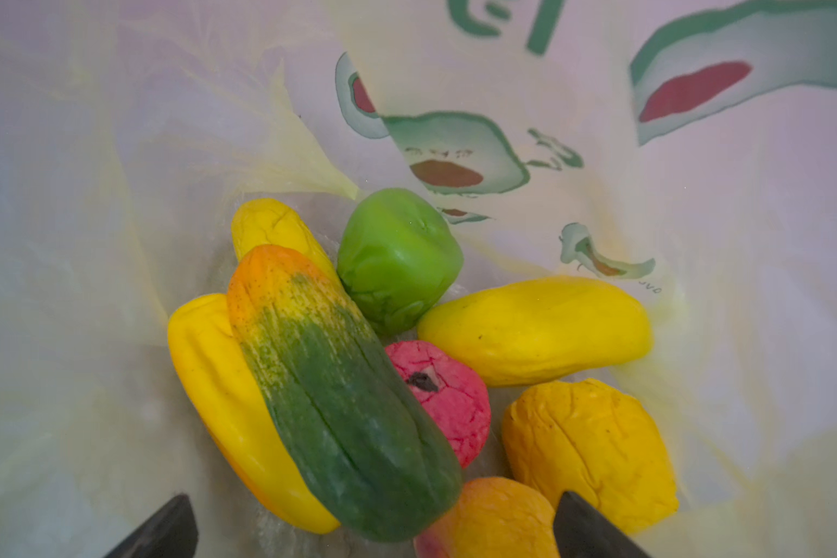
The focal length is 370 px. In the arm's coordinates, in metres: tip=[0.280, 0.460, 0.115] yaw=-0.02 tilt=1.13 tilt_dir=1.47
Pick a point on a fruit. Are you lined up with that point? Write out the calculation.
Fruit: at (536, 326)
Going straight down, the gripper lands at: (353, 529)
Offset right in the picture ~ 0.093 m
Offset up in the picture ~ 0.088 m
Picture right, in the arm's axes = (cos(yaw), sin(yaw)) = (cos(-0.02), sin(-0.02)) = (1.000, -0.020)
Picture up, in the arm's axes = (-sin(yaw), cos(yaw)) = (0.020, 1.000)
Move = offset right * picture right + offset up * picture up = 0.093 * (1.000, -0.020) + 0.088 * (0.020, 1.000) = (0.095, 0.086) m
Goal = tip + move = (0.280, 0.460) + (0.095, 0.086) = (0.375, 0.546) m
Distance to move = sqrt(0.095**2 + 0.086**2) = 0.128 m
Lined up (within 0.02 m)? 0.128 >= 0.02, so no
